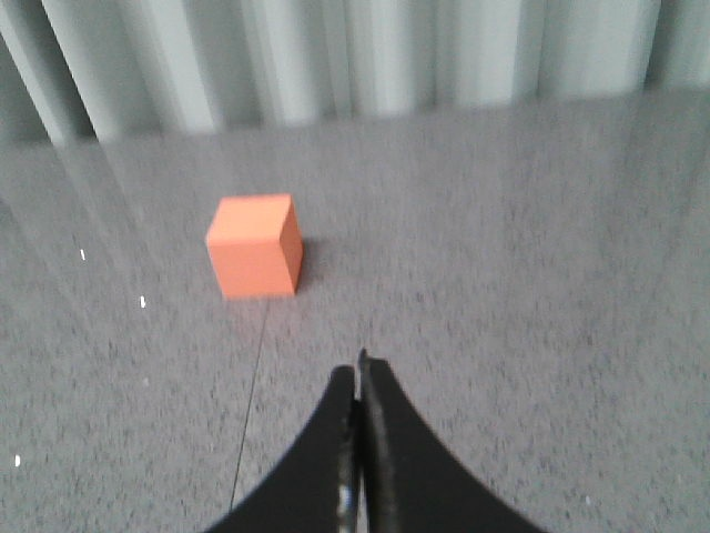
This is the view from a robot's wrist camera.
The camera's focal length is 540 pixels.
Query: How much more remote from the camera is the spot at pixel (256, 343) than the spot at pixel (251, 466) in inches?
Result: 3.2 inches
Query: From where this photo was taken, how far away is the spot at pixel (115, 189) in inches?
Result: 24.6 inches
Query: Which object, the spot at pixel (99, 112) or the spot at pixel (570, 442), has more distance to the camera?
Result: the spot at pixel (99, 112)
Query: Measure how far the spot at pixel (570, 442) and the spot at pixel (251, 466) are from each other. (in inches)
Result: 7.6 inches
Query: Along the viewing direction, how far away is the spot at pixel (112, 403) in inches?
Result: 15.2 inches
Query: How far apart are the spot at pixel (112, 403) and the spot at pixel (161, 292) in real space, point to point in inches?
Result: 4.5 inches
